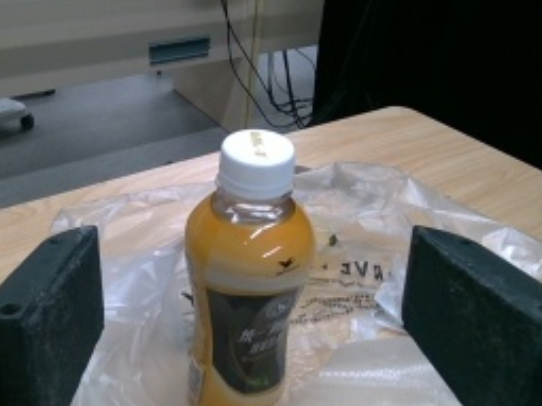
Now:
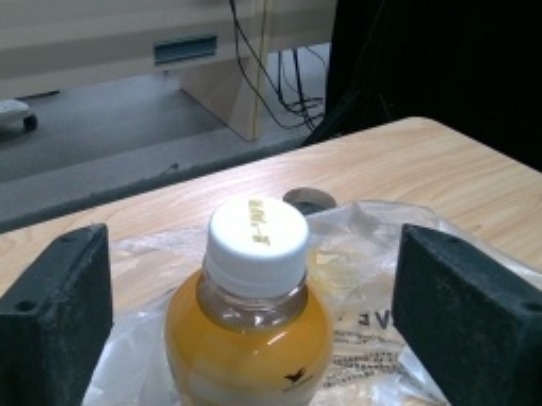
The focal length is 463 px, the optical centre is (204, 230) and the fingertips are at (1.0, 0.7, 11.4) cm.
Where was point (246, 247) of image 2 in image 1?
[250, 159]
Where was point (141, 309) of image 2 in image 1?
[157, 248]
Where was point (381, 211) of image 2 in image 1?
[359, 170]
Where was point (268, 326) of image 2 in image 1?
[266, 223]
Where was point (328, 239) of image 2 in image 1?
[313, 193]
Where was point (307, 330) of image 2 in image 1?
[295, 230]
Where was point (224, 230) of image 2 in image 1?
[234, 149]
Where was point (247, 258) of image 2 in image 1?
[251, 166]
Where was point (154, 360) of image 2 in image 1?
[169, 288]
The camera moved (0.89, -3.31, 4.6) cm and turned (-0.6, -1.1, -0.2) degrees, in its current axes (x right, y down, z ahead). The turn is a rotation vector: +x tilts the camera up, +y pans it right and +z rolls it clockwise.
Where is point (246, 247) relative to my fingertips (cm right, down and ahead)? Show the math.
Same point in image 1: (250, 159)
Lens distortion: small
With the camera's turn undone = (250, 159) rotated by (0.6, 1.1, 0.2) degrees = (259, 154)
Parallax in y = 154 − 247 = -93 px
Pixels from centre = 154 − 230 = -76 px
Depth = (focal length × move down − pixels from centre × move ahead) / parallax = (463 × (-3.31) − (-76) × 4.6) / (-93) = (-1532.53 − (-349.6)) / (-93) = -1182.93 / (-93) = 12.7 cm
Right of the camera = (x − centre x) × depth / focal length = (246 − 204) × 12.7 / 463 = 1.2 cm
Down from the camera = (y − centre y) × depth / focal length = (247 − 230) × 12.7 / 463 = 0.5 cm
Offset = (right, down, depth) − fingertips = (1.2, 0.5, 12.7) − (1.0, 0.7, 11.4) = (0.2, -0.2, 1.3) cm
Between the fingers? maybe
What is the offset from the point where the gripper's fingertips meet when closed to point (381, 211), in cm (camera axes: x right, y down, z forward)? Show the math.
Same point in image 1: (359, 170)
Lens distortion: small
With the camera's turn undone = (359, 170) rotated by (0.6, 1.1, 0.2) degrees = (369, 165)
Parallax in y = 165 − 211 = -46 px
Pixels from centre = 165 − 230 = -65 px
Depth = (focal length × move down − pixels from centre × move ahead) / parallax = (463 × (-3.31) − (-65) × 4.6) / (-46) = (-1532.53 − (-299)) / (-46) = -1233.53 / (-46) = 26.8 cm
Right of the camera = (x − centre x) × depth / focal length = (381 − 204) × 26.8 / 463 = 10.2 cm
Down from the camera = (y − centre y) × depth / focal length = (211 − 230) × 26.8 / 463 = -1.1 cm
Offset = (right, down, depth) − fingertips = (10.2, -1.1, 26.8) − (1.0, 0.7, 11.4) = (9.2, -1.8, 15.4) cm
Between the fingers? no
